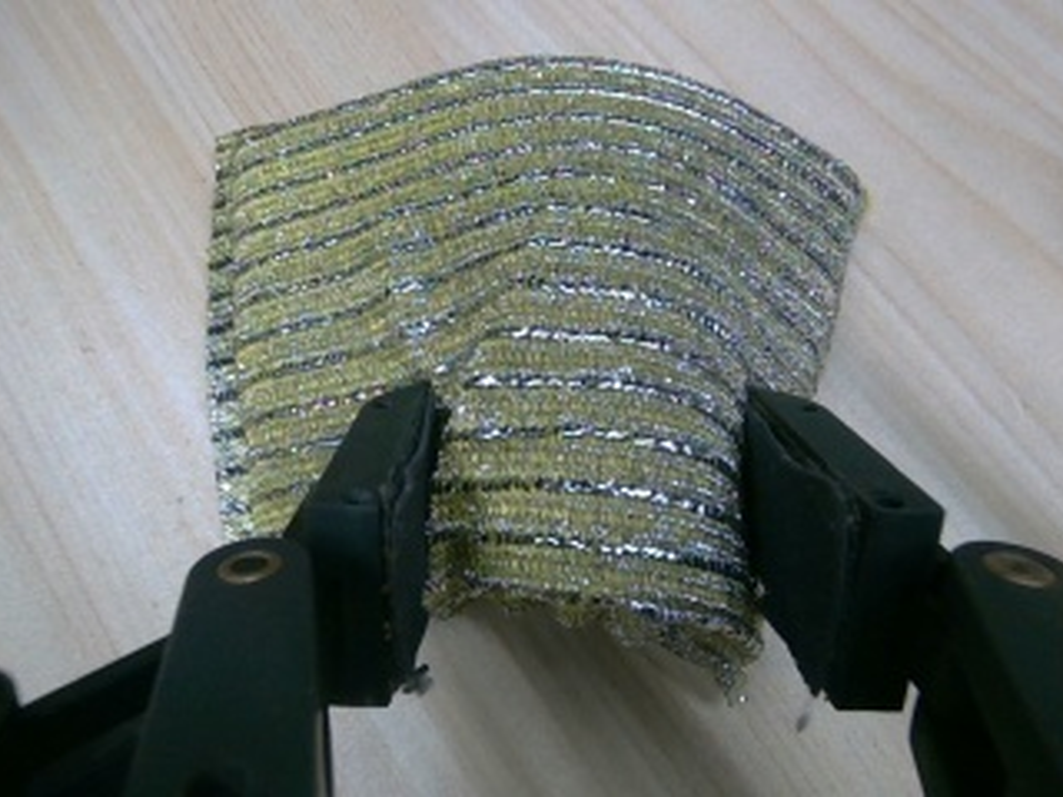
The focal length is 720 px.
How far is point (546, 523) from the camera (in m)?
0.09
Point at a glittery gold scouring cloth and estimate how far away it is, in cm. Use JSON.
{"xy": [543, 230], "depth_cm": 9.6}
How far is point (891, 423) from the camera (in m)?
0.13
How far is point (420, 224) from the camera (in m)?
0.11
